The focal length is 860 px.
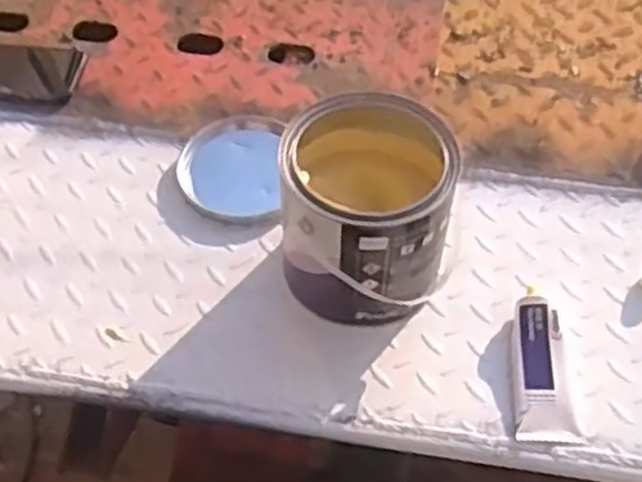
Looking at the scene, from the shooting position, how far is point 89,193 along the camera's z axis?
883 mm

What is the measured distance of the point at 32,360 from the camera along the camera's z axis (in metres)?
0.765

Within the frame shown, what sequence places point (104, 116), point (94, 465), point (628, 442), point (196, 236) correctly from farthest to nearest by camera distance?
point (94, 465) → point (104, 116) → point (196, 236) → point (628, 442)

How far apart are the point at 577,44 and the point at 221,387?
596 millimetres

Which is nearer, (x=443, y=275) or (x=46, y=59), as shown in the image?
(x=443, y=275)

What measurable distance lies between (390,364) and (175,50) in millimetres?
478

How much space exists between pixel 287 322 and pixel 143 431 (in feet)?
3.156

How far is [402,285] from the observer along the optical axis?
0.746 meters

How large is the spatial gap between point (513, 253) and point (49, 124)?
517 mm

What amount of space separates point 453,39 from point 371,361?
445mm

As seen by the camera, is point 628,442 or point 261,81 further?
point 261,81

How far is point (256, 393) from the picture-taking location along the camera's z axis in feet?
2.455

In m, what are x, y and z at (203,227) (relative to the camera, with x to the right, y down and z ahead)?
(-0.117, -0.014, 0.859)

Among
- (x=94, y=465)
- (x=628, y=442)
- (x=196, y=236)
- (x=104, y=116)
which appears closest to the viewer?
(x=628, y=442)

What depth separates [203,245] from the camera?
0.844m

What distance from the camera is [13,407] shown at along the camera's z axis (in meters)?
1.728

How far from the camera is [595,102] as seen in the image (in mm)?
958

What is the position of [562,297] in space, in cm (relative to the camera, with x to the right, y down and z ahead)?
(23.0, 5.3, 80.7)

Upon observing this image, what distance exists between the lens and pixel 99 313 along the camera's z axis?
794 millimetres

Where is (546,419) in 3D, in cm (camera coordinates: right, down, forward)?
(19.1, 15.1, 72.2)

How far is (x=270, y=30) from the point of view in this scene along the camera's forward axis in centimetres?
103.0

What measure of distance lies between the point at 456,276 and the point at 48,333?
382mm
